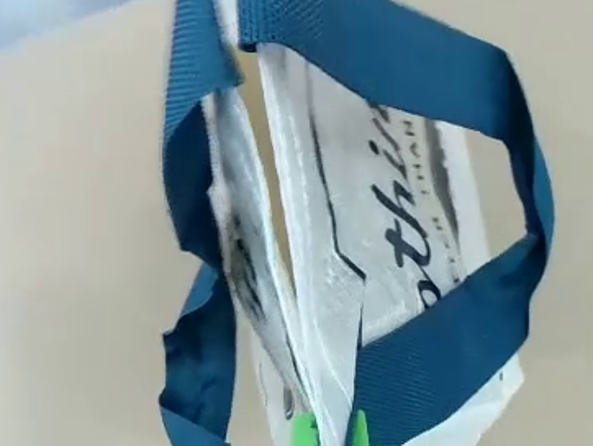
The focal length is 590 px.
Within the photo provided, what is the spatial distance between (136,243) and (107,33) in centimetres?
17.8

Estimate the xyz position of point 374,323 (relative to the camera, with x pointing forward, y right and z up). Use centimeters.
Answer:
(15.6, 2.1, -2.7)

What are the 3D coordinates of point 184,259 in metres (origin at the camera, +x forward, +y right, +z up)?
(0.482, -0.093, -0.029)

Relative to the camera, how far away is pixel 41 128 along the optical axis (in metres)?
0.48

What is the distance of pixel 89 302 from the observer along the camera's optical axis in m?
0.49

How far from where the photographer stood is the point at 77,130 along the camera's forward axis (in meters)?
0.48

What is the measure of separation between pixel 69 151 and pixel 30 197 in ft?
0.18

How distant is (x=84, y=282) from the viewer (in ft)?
1.61

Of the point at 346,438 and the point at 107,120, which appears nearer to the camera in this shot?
the point at 346,438

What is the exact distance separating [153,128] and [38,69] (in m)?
0.12

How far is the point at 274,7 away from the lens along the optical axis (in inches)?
4.88

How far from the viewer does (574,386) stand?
461mm

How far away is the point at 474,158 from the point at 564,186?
0.08 metres

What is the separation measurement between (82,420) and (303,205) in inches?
18.21

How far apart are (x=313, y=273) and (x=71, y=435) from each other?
47.1 cm

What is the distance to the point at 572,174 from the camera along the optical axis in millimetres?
443

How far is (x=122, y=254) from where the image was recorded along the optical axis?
486 mm

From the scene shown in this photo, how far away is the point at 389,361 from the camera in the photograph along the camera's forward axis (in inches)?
6.26

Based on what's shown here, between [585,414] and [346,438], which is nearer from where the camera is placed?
[346,438]

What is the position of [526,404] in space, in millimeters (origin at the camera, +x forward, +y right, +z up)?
(467, 199, -154)

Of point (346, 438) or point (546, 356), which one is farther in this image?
point (546, 356)
